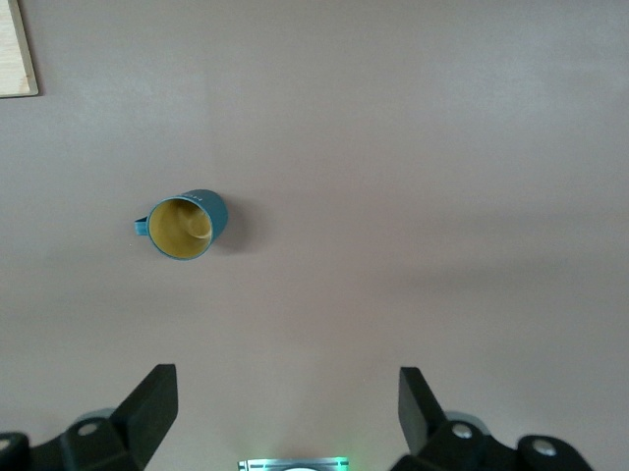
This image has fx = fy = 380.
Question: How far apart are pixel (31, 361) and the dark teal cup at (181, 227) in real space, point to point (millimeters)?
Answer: Around 360 mm

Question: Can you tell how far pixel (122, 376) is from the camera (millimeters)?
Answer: Around 630 mm

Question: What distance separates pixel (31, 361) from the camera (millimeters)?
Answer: Around 623 mm

